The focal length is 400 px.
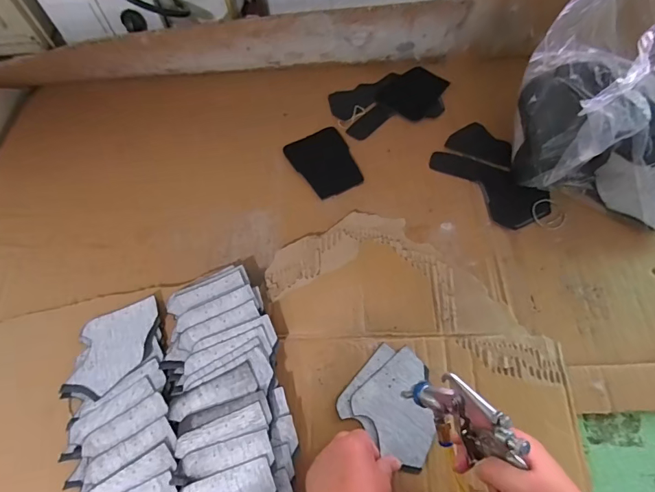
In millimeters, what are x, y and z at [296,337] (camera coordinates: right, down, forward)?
(-42, 123, 542)

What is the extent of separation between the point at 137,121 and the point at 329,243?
1.407 ft

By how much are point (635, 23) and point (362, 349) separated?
1.939 ft

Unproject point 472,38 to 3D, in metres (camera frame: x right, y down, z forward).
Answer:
(0.261, -0.374, 0.731)

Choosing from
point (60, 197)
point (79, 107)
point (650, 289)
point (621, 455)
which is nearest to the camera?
point (621, 455)

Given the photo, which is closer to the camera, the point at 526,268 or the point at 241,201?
the point at 526,268

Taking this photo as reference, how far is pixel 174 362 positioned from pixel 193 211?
0.783ft

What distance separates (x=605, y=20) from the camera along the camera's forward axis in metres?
0.515

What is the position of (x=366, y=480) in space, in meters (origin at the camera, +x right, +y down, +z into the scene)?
(0.039, 0.232, 0.401)

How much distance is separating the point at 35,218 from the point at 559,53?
802mm

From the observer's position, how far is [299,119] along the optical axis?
27.49 inches

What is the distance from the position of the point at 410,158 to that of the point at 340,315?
28.4 centimetres

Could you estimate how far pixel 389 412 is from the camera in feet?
1.610

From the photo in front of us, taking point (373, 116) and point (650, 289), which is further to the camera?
point (373, 116)

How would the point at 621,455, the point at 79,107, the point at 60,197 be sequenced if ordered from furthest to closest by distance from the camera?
the point at 79,107 > the point at 60,197 > the point at 621,455

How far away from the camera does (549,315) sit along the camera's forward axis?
540 mm

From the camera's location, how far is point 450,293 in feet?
1.823

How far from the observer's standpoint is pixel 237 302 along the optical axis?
1.738 ft

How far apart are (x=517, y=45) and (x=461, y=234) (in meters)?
0.403

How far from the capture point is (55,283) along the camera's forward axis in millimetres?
590

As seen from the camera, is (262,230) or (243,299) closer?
(243,299)

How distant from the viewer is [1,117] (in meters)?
0.725

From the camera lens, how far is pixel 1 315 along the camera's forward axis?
1.898ft
